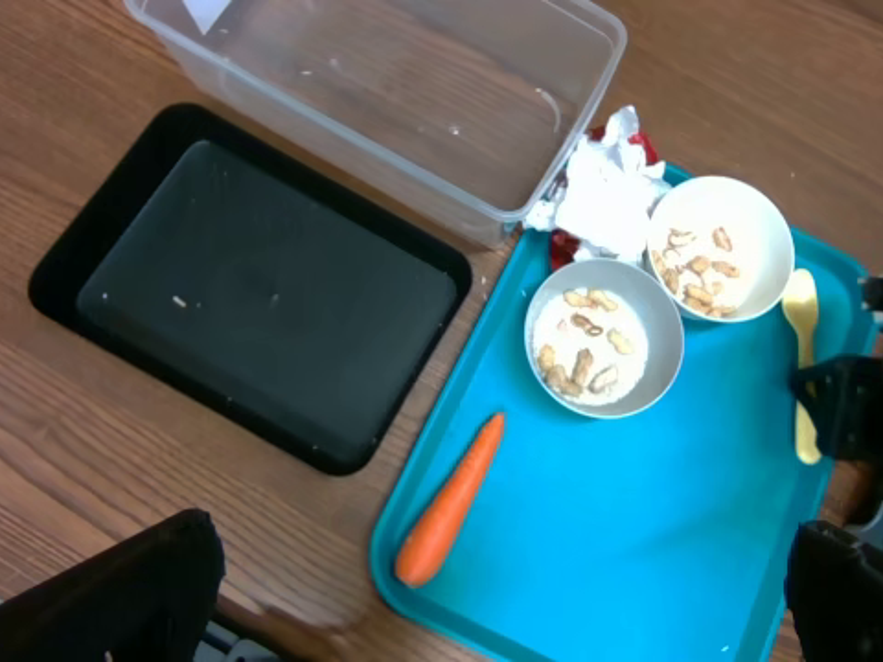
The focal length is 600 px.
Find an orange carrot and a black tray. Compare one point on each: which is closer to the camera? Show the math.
Orange carrot: pixel (427, 545), depth ~ 41.6 cm
Black tray: pixel (232, 273), depth ~ 46.5 cm
Comparison: 41.6 < 46.5
Closer: orange carrot
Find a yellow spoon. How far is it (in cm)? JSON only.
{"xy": [801, 296], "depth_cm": 49.6}
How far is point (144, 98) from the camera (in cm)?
48.6
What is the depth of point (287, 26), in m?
0.51
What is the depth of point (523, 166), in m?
0.51
